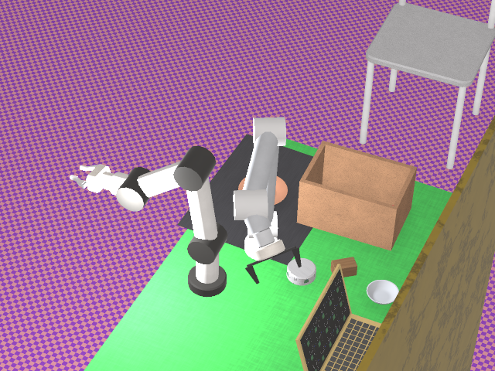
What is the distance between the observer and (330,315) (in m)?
3.781

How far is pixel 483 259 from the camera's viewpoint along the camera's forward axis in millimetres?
4219

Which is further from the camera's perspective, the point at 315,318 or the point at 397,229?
the point at 397,229

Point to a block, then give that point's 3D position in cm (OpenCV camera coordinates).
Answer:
(346, 267), at (28.5, 23.6, 401.0)

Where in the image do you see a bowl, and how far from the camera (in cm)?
[382,291], 399.1 cm

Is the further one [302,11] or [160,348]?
[302,11]

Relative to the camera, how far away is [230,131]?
5843 millimetres

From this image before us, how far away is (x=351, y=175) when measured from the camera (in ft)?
13.923

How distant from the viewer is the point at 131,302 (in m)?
5.121

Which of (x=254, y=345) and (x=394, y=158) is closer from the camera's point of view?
(x=254, y=345)

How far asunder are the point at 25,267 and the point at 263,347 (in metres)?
1.669

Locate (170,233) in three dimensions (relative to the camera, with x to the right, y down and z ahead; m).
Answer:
(-0.299, 0.188, 5.389)

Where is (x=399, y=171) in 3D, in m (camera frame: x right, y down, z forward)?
(0.456, -0.043, 4.158)

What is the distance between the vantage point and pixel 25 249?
5.310m

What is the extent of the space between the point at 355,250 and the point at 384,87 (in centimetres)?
208.4

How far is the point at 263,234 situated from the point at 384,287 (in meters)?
0.613

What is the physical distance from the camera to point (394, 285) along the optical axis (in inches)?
156.83

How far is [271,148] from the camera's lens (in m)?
3.640

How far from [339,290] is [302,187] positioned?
0.403 m
